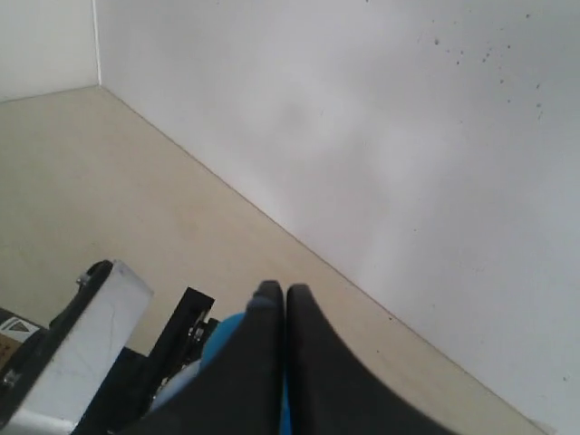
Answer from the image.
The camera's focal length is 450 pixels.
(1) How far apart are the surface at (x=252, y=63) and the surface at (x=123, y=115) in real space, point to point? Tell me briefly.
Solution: Roughly 12.0 inches in a straight line.
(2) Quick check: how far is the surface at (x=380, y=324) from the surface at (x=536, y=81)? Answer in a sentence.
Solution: That's roughly 11.0 inches.
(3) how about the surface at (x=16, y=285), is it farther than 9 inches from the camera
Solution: Yep.
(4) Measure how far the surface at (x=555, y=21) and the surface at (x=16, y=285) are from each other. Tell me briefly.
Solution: Somewhere around 19.3 inches.
